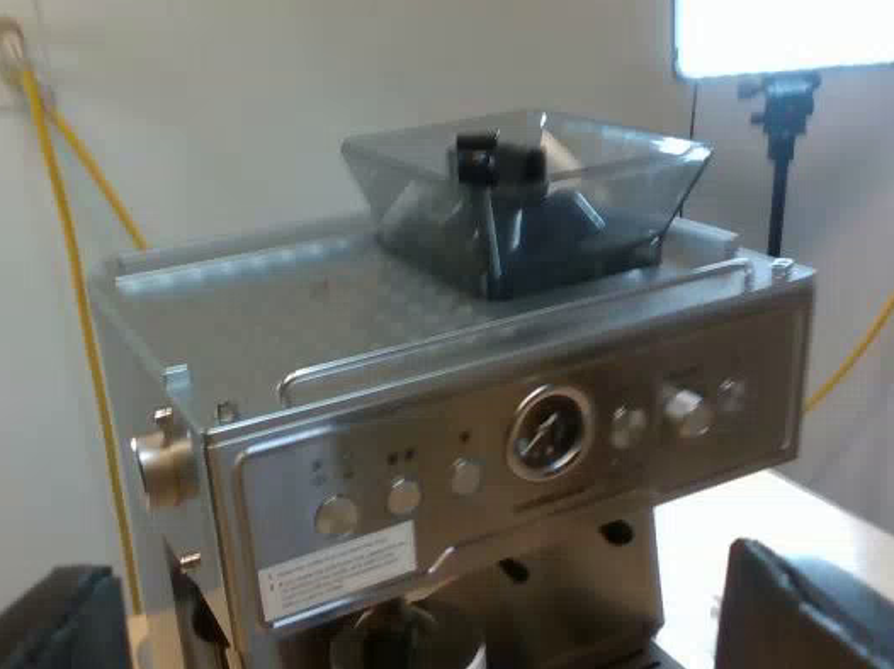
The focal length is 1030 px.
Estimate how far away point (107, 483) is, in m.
1.261
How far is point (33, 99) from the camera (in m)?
1.049
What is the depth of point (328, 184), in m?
1.247
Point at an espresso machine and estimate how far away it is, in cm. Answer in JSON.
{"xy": [371, 413], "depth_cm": 40.6}
